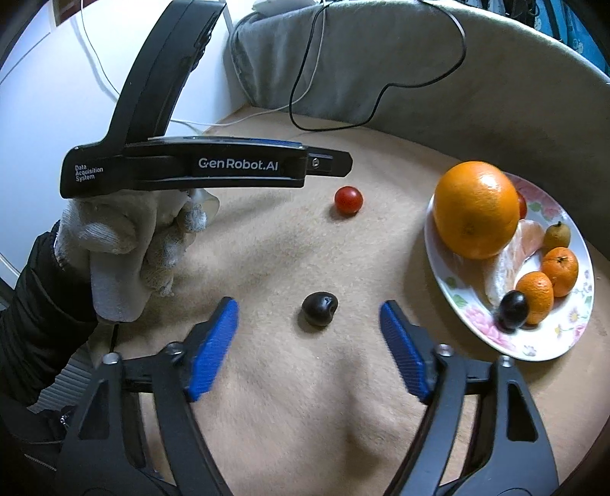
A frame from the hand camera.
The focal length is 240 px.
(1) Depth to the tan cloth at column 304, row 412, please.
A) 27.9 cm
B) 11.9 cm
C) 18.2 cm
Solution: B)
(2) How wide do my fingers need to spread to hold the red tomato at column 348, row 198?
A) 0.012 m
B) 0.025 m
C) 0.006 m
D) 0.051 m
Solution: B)
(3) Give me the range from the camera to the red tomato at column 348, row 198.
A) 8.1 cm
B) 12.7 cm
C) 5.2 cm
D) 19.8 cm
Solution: D)
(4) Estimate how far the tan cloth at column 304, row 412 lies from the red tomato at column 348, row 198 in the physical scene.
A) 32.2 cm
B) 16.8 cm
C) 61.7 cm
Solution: B)
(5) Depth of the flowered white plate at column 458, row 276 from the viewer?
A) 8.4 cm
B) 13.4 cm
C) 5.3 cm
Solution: B)
